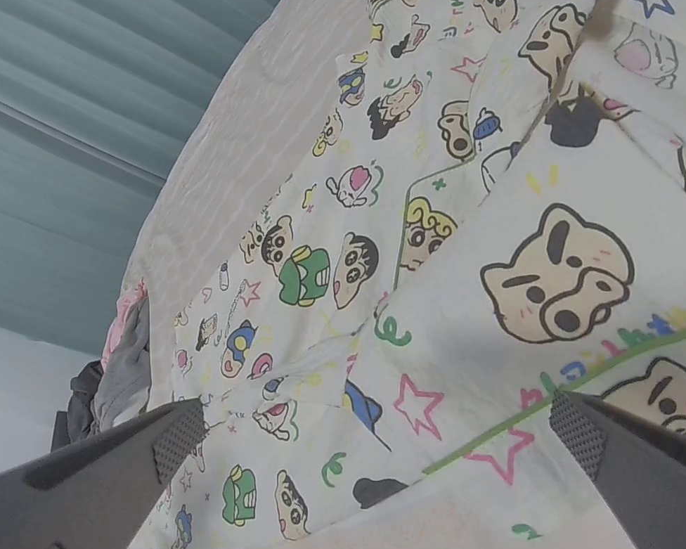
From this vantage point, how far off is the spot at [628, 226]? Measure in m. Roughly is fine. Approximately 0.09 m.
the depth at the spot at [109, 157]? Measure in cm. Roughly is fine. I'd estimate 149 cm.
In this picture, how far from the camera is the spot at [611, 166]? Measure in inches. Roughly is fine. 4 in, roughly.
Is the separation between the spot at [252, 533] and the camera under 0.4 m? yes
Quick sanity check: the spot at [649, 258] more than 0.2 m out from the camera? no
